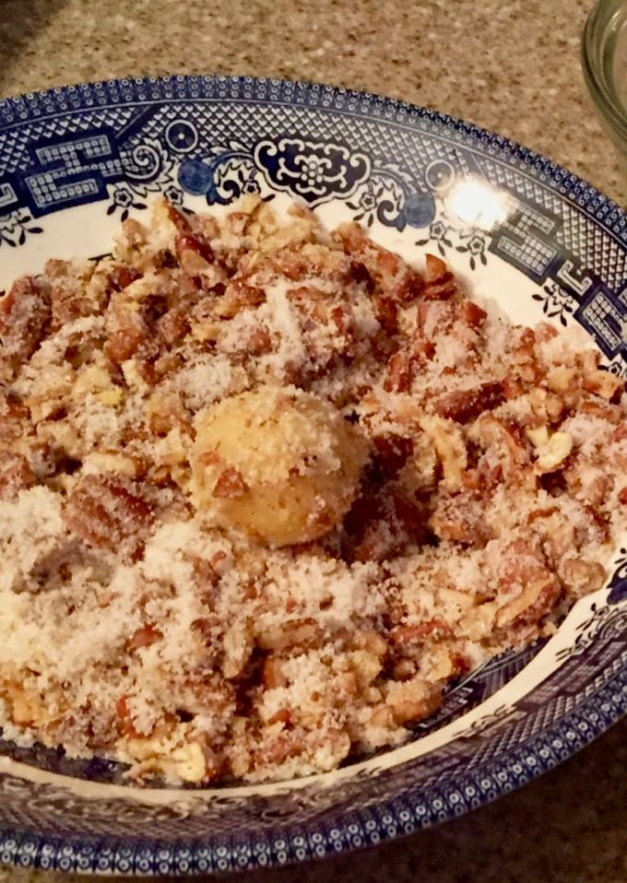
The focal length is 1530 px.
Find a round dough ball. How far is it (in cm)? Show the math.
Pixel: (276, 465)
Opposite edges: (193, 458), (360, 471)
Span in pixels = √((360 − 193)² + (471 − 458)²) = 168 px
True span ≈ 3.2 cm
Depth = focal length × true span ÷ span in pixels = 1530 × 3.2 ÷ 168 = 29.1 cm
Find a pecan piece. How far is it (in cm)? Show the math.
Pixel: (108, 512)
Opposite edges: (70, 495), (147, 530)
Span in pixels = √((147 − 70)² + (530 − 495)²) = 85 px
True span ≈ 1.6 cm
Depth = focal length × true span ÷ span in pixels = 1530 × 1.6 ÷ 85 = 28.8 cm
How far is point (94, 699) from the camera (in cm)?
27.2
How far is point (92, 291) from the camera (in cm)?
33.3
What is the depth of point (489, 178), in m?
0.33
